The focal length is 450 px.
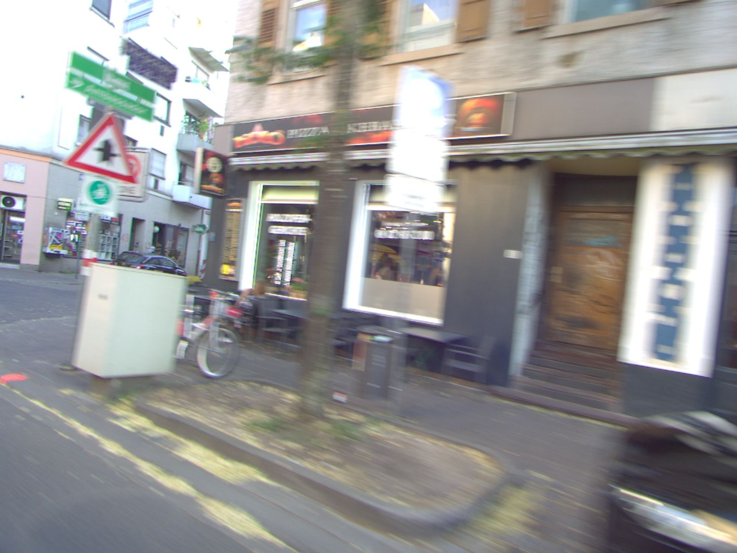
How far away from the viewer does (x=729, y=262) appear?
207 inches

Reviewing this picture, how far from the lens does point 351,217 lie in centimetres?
815

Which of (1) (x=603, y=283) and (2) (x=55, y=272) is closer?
(1) (x=603, y=283)

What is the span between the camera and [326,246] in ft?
12.8

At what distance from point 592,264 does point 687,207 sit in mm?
1733

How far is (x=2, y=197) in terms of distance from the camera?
1932 cm

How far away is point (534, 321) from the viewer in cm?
701

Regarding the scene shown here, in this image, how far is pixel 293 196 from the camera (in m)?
9.57

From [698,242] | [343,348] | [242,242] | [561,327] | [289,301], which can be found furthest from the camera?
[242,242]

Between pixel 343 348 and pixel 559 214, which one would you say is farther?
pixel 343 348

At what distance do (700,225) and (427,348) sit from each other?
12.9ft

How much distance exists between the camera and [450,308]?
22.7ft

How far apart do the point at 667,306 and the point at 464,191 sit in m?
3.12

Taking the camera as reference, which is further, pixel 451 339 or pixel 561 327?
pixel 561 327

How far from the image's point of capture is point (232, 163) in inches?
384

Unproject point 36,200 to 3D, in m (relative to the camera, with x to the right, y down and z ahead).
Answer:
(-13.11, -2.87, 19.03)

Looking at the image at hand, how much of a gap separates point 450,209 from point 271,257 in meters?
4.43

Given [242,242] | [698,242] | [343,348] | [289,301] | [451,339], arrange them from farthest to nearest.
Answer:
1. [242,242]
2. [289,301]
3. [343,348]
4. [451,339]
5. [698,242]

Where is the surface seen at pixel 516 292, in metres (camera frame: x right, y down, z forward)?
(2.11, 0.22, 6.35)

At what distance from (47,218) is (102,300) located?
18.3m

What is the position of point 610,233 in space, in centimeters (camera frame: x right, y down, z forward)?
(370, -63, 674)

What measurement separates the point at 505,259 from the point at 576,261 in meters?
1.43

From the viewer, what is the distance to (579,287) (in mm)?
6932
